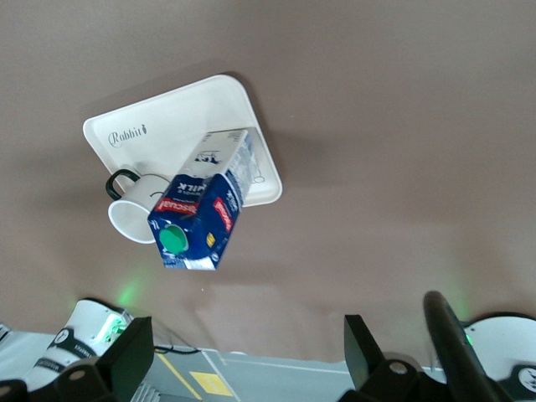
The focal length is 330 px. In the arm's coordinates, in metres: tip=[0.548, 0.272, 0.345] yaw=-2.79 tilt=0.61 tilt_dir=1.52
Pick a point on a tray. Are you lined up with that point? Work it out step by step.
Tray: pixel (149, 136)
Going straight down, the gripper lands at: (326, 88)
Gap right in the picture ≈ -0.280 m
Gap up in the picture ≈ -0.096 m
Picture right, in the arm's axes = (cos(yaw), sin(yaw)) = (cos(-2.79), sin(-2.79)) = (-0.939, -0.344)
Picture up, in the arm's axes = (-sin(yaw), cos(yaw)) = (0.344, -0.939)
Move = gap right × picture right + gap up × picture up = -0.280 × (-0.939, -0.344) + (-0.096) × (0.344, -0.939) = (0.230, 0.186) m
New position = tip + move = (0.548, 0.272) + (0.230, 0.186) = (0.778, 0.458) m
Length of the move = √(0.230² + 0.186²) = 0.296 m
Lined up (within 0.02 m)? 0.296 ≥ 0.02, so no
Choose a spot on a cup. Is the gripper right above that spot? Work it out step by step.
Cup: pixel (144, 193)
Going straight down, the gripper lands at: (326, 88)
Gap right in the picture ≈ -0.276 m
Gap up in the picture ≈ -0.171 m
Picture right, in the arm's axes = (cos(yaw), sin(yaw)) = (cos(-2.79), sin(-2.79)) = (-0.939, -0.344)
Picture up, in the arm's axes = (-sin(yaw), cos(yaw)) = (0.344, -0.939)
Move = gap right × picture right + gap up × picture up = -0.276 × (-0.939, -0.344) + (-0.171) × (0.344, -0.939) = (0.200, 0.256) m
New position = tip + move = (0.548, 0.272) + (0.200, 0.256) = (0.748, 0.528) m
Length of the move = √(0.200² + 0.256²) = 0.325 m
Lined up (within 0.02 m)? 0.325 ≥ 0.02, so no
